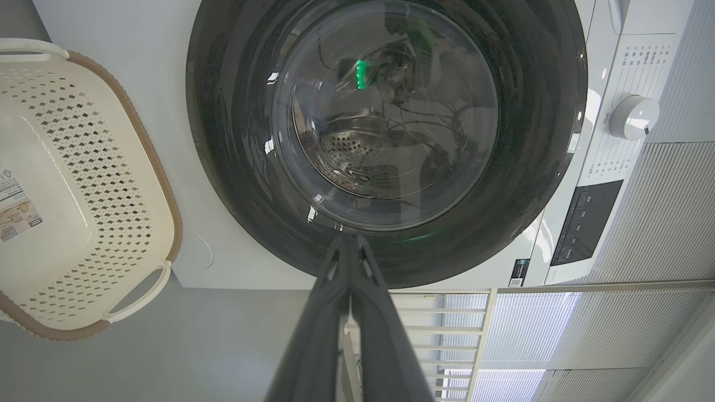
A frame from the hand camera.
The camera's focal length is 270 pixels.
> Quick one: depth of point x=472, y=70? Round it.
13 inches
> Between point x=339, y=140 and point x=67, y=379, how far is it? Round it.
20 inches
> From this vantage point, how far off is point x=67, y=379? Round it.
14 inches
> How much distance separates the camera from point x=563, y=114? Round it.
11 inches
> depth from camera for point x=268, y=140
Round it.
15 inches
